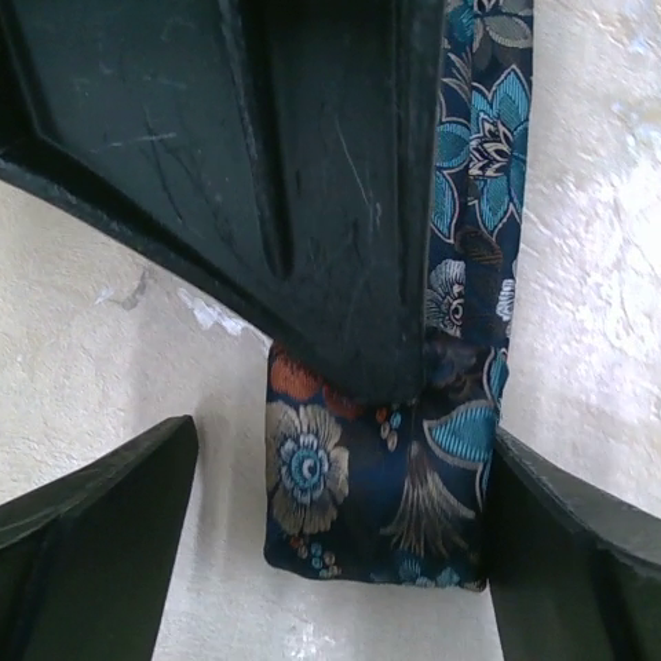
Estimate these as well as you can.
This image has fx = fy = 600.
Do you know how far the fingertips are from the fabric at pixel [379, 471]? 3.7 centimeters
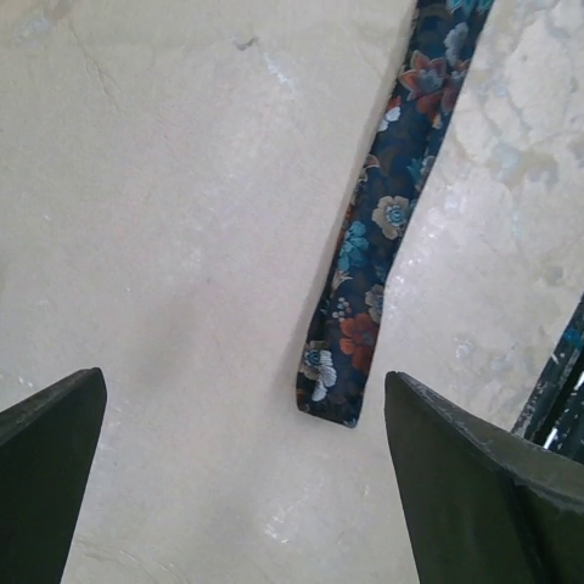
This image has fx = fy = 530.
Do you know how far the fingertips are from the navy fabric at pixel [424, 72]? 23.0 centimeters
